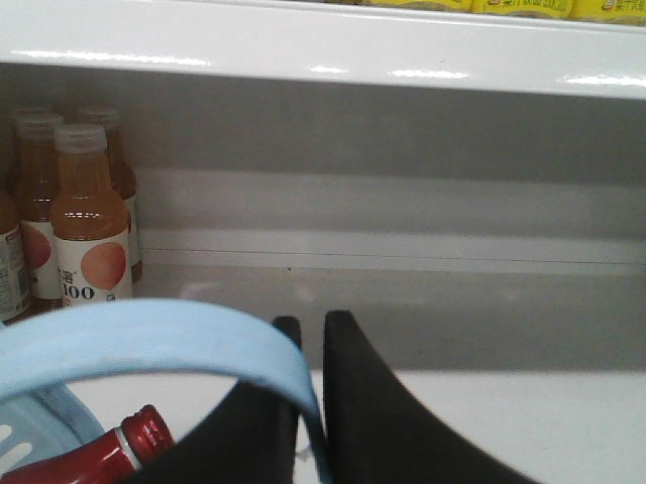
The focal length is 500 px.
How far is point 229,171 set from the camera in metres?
0.59

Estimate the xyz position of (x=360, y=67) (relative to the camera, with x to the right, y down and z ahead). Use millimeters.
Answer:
(21, -65, 218)

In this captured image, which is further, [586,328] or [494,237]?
[494,237]

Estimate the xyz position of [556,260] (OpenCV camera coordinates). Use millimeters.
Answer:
(323, 59, 662)

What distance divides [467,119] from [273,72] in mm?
417

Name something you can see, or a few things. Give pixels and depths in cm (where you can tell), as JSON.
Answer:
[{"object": "slotted basket", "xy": [25, 435]}, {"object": "coke", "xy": [142, 442], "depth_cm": 24.7}]

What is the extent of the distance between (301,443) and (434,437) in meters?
0.34

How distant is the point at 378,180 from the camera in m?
0.60

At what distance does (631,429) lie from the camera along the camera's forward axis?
0.42 meters

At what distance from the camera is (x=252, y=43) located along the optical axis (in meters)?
0.21

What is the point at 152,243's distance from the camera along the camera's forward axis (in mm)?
624

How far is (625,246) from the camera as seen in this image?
661mm

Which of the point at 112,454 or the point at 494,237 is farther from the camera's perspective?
the point at 494,237

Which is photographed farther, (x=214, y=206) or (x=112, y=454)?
(x=214, y=206)

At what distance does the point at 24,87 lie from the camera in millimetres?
496

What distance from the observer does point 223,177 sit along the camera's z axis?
59.2cm

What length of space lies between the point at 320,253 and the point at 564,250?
0.32 m

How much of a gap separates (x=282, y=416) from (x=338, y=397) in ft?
0.04
